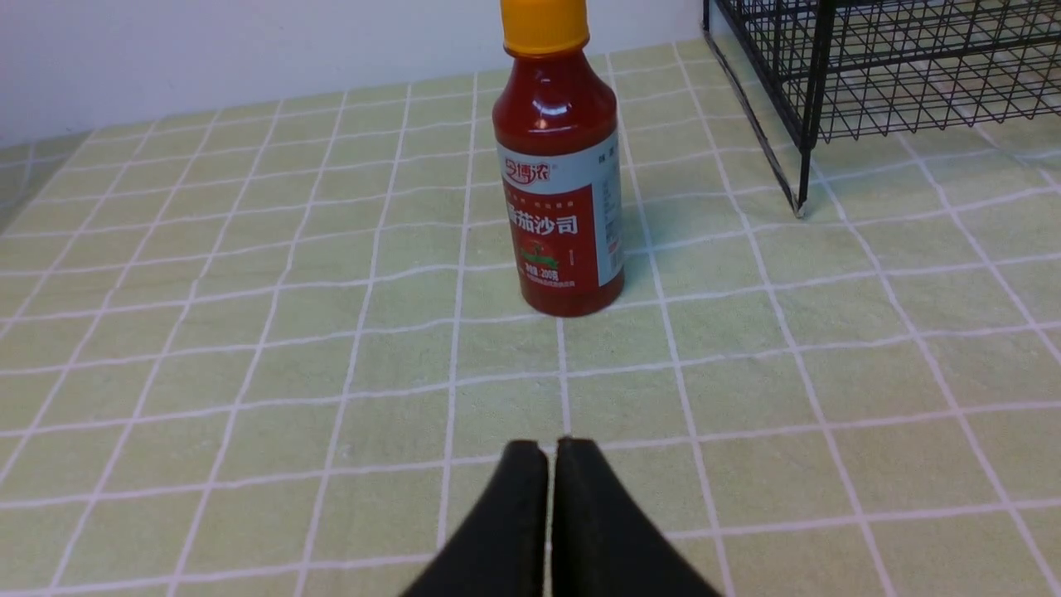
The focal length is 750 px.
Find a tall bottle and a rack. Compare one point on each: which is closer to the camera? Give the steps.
Tall bottle: pixel (554, 109), depth ≈ 28.4 cm
Rack: pixel (948, 65), depth ≈ 47.9 cm
Comparison: 28.4 < 47.9
Closer to the camera: tall bottle
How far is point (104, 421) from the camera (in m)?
0.336
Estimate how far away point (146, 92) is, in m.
0.561
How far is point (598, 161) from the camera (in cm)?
29.7
